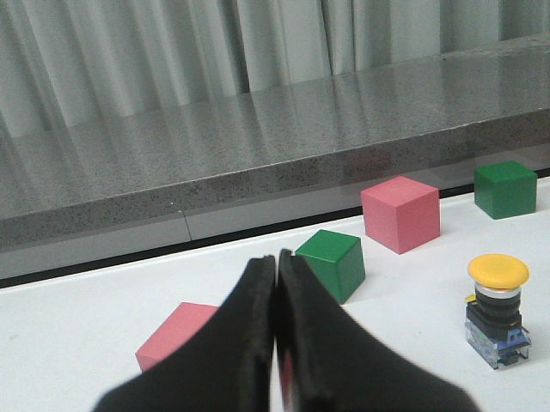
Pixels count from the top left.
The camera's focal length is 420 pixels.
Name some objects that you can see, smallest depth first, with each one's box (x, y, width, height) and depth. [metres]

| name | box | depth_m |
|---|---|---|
| small bottle with yellow cap | [466, 254, 65, 115] | 0.302 |
| green cube | [296, 229, 69, 75] | 0.390 |
| red cube | [361, 176, 79, 78] | 0.443 |
| green cube | [474, 161, 63, 58] | 0.472 |

